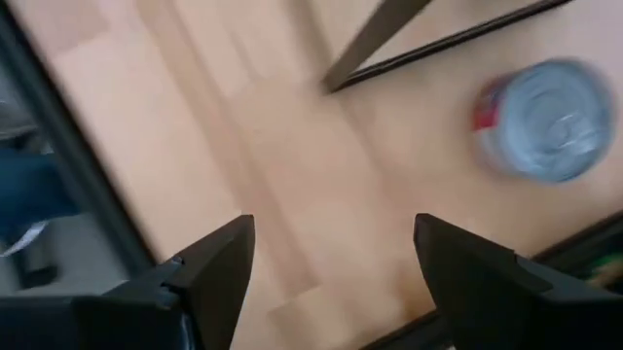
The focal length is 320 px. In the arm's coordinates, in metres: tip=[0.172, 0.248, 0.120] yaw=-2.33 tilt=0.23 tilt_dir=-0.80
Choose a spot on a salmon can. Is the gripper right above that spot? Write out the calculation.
Salmon can: at (543, 111)
Spot straight below the gripper: (324, 178)
Error right in the picture ≈ 0.147 m
Error up in the picture ≈ 0.048 m
Picture right, in the arm's axes = (cos(yaw), sin(yaw)) = (cos(-2.33), sin(-2.33)) = (-0.688, -0.725)
Picture up, in the arm's axes = (-sin(yaw), cos(yaw)) = (0.725, -0.688)
Move = error right × picture right + error up × picture up = 0.147 × (-0.688, -0.725) + 0.048 × (0.725, -0.688) = (-0.066, -0.140) m
Target = tip + move = (0.172, 0.248) + (-0.066, -0.140) = (0.106, 0.108) m
Distance to move = √((-0.066)² + (-0.140)²) = 0.155 m
Lined up (within 0.02 m)? 0.155 ≥ 0.02, so no
